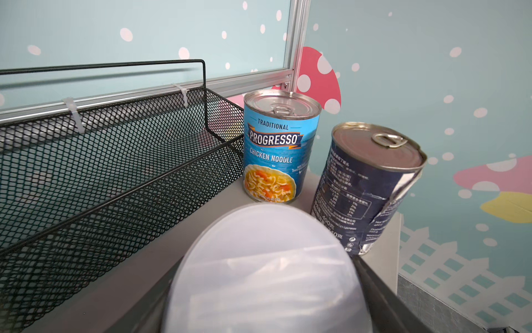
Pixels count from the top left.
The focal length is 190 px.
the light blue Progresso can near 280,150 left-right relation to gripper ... right
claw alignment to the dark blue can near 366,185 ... right: 8 cm, then up: 1 cm
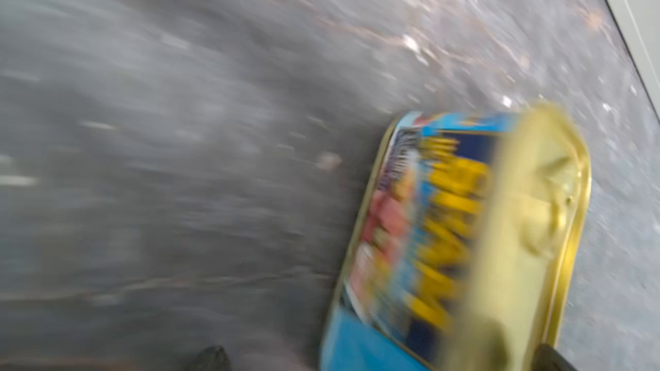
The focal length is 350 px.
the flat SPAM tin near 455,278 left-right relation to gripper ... right
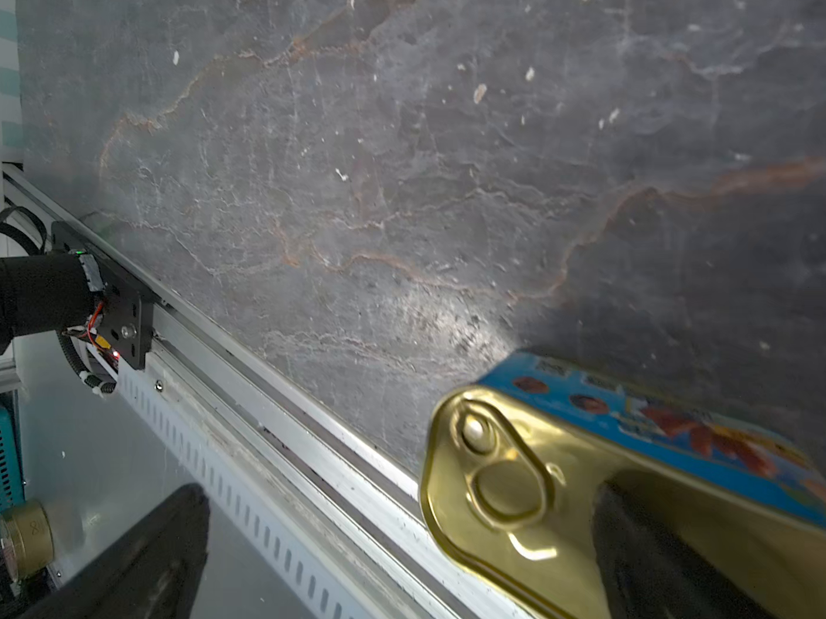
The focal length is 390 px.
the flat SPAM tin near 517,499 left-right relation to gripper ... right
